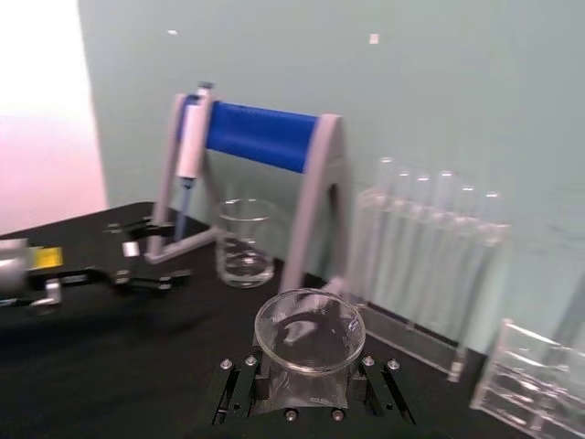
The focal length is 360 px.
Input: depth check: the point at 202,101 vs the point at 581,340, which is farther
Answer in a sentence.
Output: That's the point at 202,101.
Input: Tell me the distance from the viewpoint to the point at 77,332. Tell me briefly.
Output: 445 mm from the camera.
Input: How much distance lies between the point at 581,340 and the point at 39,82, point to point? Tell me briefly.
Output: roughly 1116 mm
Input: Could you check which is nearer to the camera, the point at 118,245 or the point at 39,82? Answer in a sentence.
Output: The point at 118,245 is nearer the lens.
Input: i need the depth for the point at 308,283
Tell me briefly.
Output: About 579 mm.
Input: distance from camera to the point at 515,213? Tell me briefly.
Output: Estimated at 387 mm.
